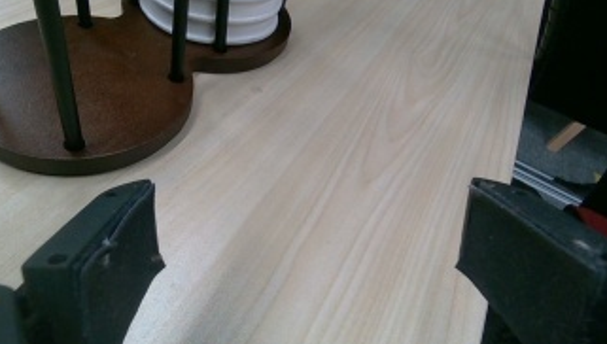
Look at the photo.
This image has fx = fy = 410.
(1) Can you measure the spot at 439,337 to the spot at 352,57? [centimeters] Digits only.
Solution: 18.8
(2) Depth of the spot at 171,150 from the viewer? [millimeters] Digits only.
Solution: 191
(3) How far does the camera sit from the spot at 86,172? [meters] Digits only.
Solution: 0.167
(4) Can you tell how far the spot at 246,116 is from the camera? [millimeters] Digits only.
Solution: 220
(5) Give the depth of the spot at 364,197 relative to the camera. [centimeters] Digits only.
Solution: 20.7
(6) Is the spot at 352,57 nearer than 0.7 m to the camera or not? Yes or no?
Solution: Yes
